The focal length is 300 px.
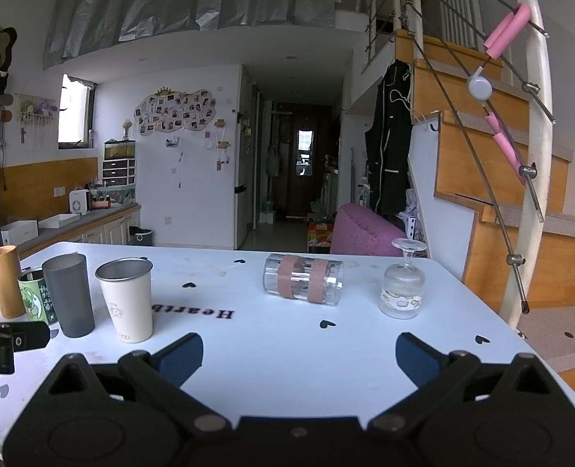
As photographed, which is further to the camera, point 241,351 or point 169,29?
point 169,29

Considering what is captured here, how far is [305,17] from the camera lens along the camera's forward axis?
5.373 feet

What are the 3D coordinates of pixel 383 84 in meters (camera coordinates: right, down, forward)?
(0.412, -0.666, 1.184)

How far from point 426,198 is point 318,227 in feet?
7.252

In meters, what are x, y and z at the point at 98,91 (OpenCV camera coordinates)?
(-2.117, -1.628, 2.652)

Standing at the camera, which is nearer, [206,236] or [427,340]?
[427,340]

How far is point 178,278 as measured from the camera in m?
0.572

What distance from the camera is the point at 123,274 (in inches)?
14.66

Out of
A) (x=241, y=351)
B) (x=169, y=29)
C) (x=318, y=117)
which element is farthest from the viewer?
(x=318, y=117)

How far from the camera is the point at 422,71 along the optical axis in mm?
868

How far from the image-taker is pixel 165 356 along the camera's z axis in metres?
0.092

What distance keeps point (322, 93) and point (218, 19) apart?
215.6 centimetres

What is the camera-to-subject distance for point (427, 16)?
1.427 m

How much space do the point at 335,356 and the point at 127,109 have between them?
10.808 feet

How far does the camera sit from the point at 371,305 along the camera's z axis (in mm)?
493

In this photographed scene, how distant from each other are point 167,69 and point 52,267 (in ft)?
9.587

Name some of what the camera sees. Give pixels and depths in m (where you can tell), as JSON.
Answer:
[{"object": "white table", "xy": [279, 369], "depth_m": 0.325}, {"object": "small stemmed glass", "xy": [404, 283]}]

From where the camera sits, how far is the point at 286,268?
489mm
